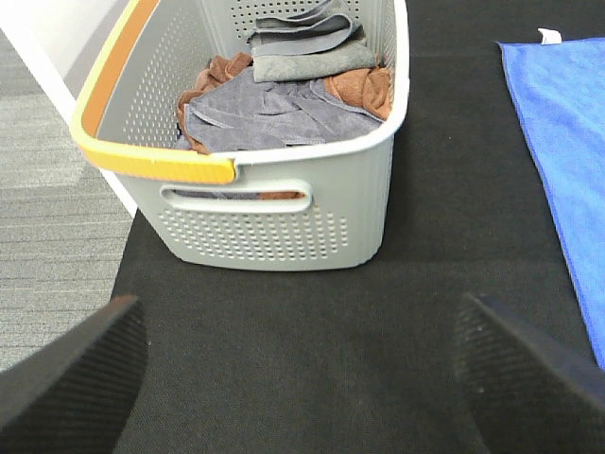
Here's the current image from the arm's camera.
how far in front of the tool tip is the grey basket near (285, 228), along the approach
26.8 cm

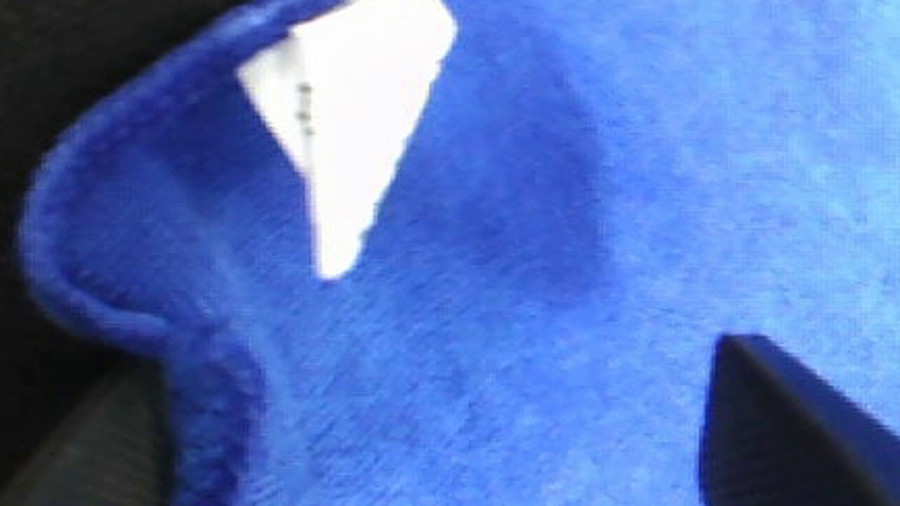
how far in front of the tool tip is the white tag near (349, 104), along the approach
1.5 cm

